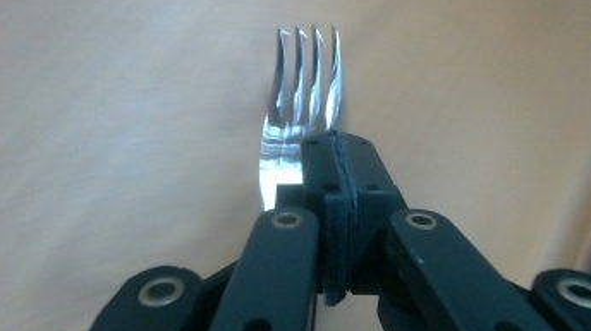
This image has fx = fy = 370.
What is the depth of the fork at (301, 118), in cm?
12.3
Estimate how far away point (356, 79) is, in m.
0.138
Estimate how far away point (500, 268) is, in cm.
14.9
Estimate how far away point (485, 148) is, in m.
0.154
